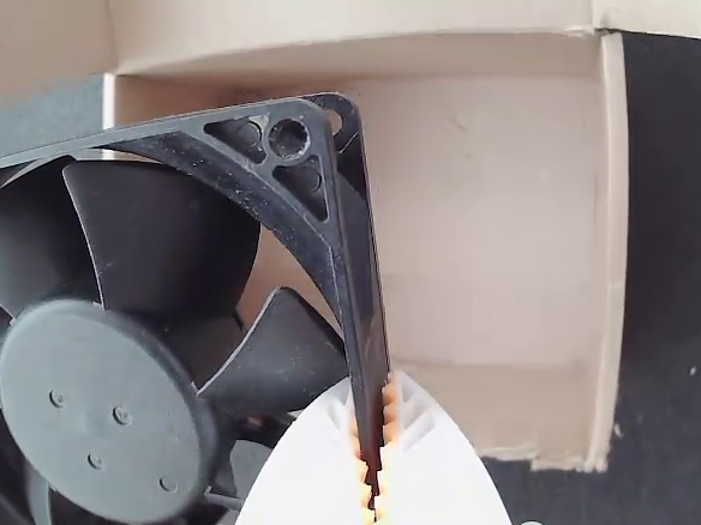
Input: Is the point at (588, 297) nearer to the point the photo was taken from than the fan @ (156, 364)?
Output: Nope
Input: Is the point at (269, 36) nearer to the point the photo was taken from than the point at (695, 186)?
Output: Yep
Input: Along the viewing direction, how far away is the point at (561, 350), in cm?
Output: 26.7 centimeters
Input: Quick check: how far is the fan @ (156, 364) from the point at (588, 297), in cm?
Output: 18.4 centimeters
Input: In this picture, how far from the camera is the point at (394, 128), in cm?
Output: 28.0 centimeters
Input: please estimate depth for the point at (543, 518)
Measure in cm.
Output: 27.7 centimeters
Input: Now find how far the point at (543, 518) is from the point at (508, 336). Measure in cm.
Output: 9.1 centimeters
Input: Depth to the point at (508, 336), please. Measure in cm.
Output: 27.5 centimeters
